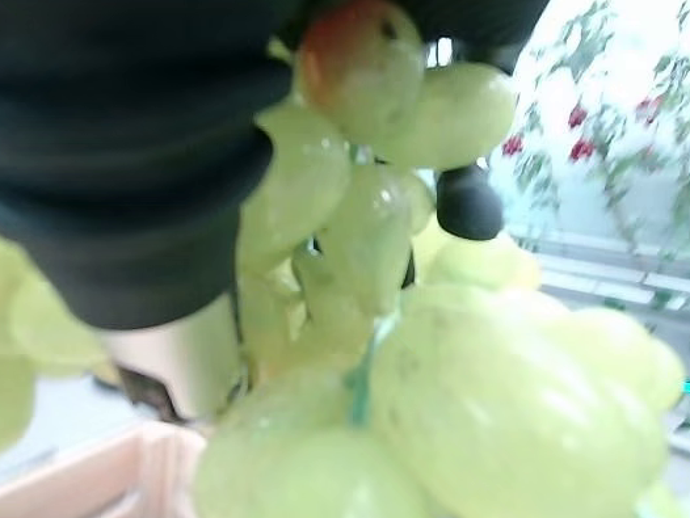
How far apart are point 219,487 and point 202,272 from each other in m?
0.05

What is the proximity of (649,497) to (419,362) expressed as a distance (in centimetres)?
6.0

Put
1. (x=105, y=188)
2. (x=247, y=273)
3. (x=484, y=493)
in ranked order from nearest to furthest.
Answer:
(x=105, y=188) < (x=484, y=493) < (x=247, y=273)

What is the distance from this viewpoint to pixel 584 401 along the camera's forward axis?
6.9cm

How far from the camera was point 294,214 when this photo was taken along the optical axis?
0.09 metres

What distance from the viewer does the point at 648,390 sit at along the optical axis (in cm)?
8.3

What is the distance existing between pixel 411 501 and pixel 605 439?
3.3 centimetres

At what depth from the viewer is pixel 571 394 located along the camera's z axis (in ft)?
0.23

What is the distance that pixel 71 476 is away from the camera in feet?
1.03

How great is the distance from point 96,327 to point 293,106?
2.08 inches

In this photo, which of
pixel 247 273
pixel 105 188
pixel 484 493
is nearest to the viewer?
pixel 105 188

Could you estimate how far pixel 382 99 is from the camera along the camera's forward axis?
8.4cm

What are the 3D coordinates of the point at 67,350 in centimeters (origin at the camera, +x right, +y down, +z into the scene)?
(-5.5, 1.8, 8.0)

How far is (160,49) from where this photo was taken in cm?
4.2

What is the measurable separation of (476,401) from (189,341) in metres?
0.05

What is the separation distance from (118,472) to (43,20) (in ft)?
1.32

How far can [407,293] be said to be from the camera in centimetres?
9.5

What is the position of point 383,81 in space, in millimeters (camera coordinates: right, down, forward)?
(8, -35, 82)

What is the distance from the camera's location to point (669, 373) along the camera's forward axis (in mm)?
88

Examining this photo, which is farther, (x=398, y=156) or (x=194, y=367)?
(x=398, y=156)

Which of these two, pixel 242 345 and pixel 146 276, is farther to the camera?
pixel 242 345

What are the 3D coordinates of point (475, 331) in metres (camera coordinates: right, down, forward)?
(0.025, 0.014, 0.078)

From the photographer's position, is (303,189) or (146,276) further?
(303,189)
